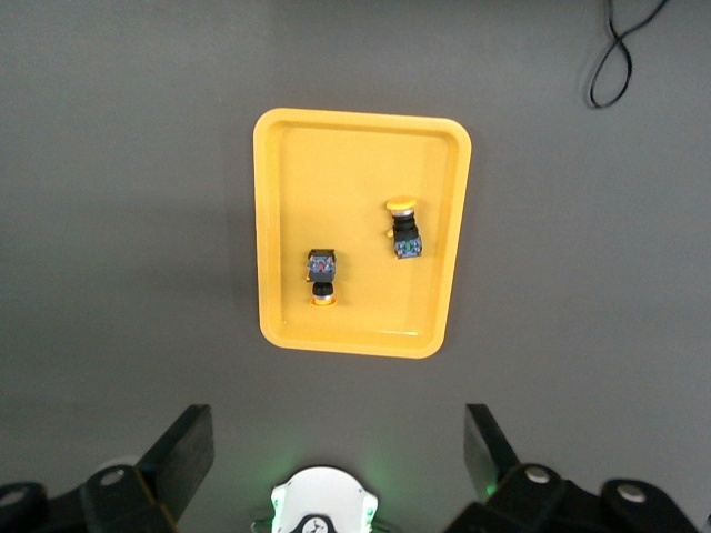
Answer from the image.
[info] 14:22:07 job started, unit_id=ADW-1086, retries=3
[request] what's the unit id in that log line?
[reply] ADW-1086
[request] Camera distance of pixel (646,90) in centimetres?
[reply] about 50.3 centimeters
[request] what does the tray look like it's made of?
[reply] it seems to be made of smooth plastic.
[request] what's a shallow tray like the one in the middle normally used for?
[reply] holding or carrying small items
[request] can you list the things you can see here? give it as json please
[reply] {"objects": ["yellow tray", "two small multicoloured objects", "black cable", "white rounded device", "black gripper fingers", "grey surface"]}
